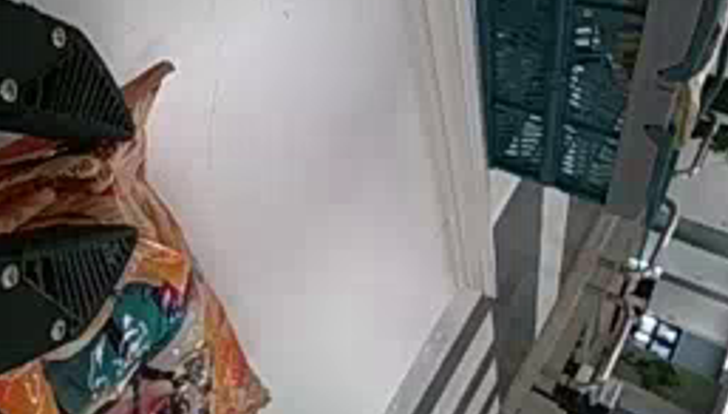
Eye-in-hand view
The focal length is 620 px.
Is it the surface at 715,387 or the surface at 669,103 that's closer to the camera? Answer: The surface at 669,103.
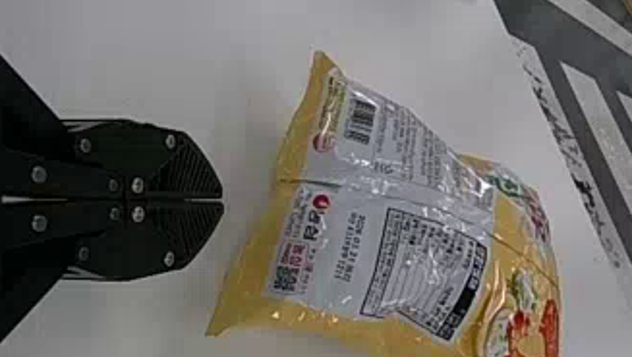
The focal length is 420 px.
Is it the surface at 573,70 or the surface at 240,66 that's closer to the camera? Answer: The surface at 240,66.
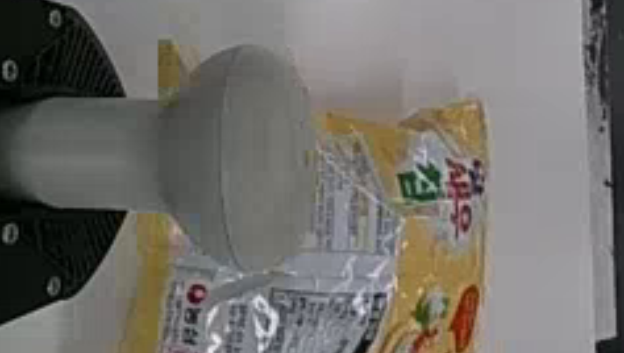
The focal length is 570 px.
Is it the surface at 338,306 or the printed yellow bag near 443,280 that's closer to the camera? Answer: The surface at 338,306.
